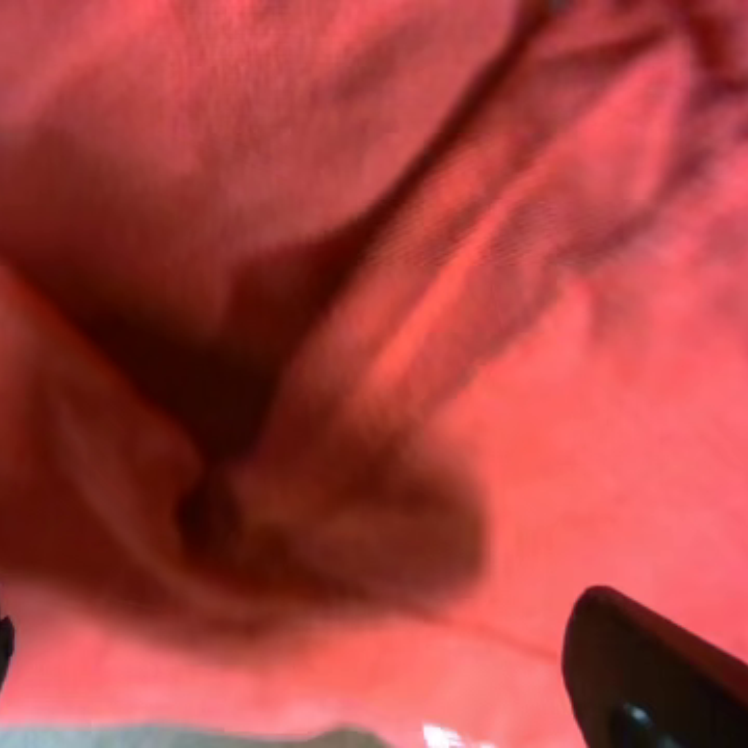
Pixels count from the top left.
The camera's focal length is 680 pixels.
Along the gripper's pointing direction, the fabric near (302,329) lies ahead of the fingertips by 3.2 centimeters.
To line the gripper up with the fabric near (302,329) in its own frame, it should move 0.3 centimeters to the right and 3.2 centimeters up.
